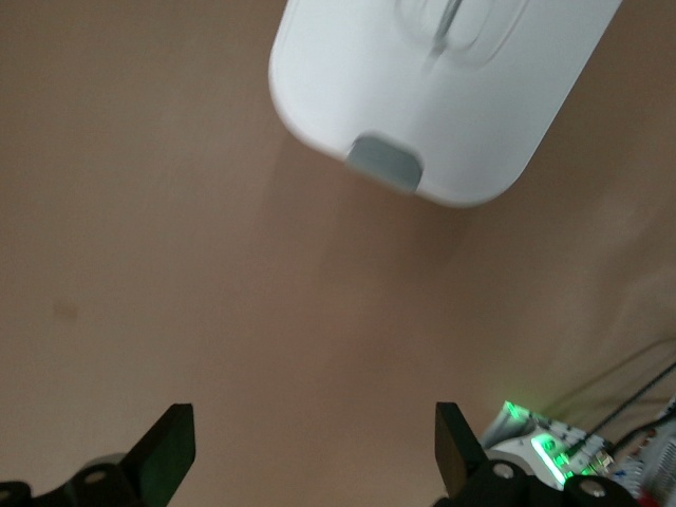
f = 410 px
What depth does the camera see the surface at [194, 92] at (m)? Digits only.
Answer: 0.446
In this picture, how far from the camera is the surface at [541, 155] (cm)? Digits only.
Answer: 49.6
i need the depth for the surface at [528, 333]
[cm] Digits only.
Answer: 58.6
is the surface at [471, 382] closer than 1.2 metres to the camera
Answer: yes
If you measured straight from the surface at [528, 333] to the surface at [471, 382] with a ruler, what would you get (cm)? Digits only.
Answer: 11.1
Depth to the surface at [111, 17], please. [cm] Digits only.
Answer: 41.6
